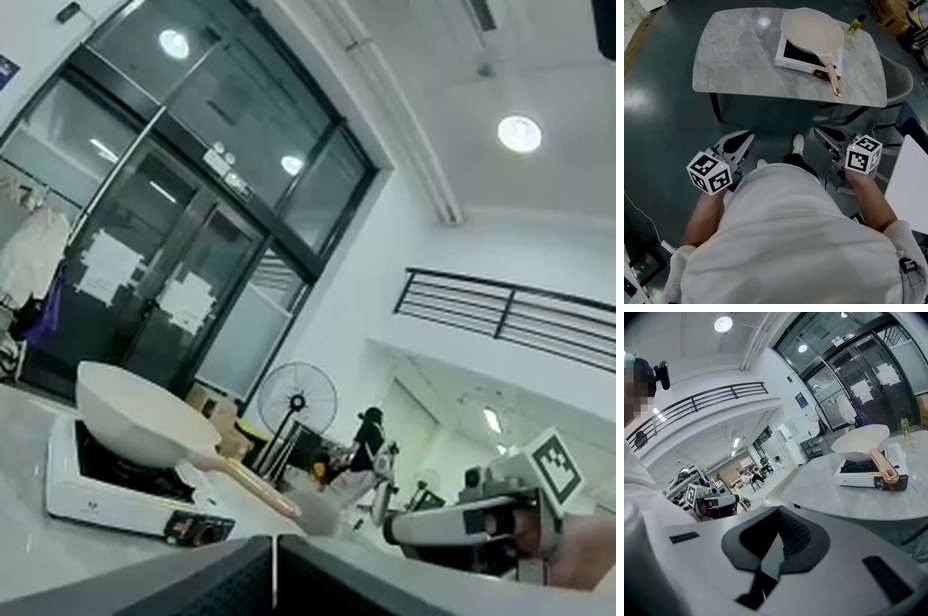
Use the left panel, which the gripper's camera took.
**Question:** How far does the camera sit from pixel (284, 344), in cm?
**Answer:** Roughly 404 cm from the viewpoint.

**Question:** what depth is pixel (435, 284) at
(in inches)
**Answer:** Depth: 188 in.

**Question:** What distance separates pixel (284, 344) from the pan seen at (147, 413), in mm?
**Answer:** About 3405 mm, straight-line.

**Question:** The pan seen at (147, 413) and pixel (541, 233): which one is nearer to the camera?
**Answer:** The nearer one is the pan seen at (147, 413).

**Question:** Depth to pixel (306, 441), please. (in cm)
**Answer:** Approximately 348 cm.

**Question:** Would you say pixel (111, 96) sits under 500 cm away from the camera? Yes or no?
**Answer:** Yes

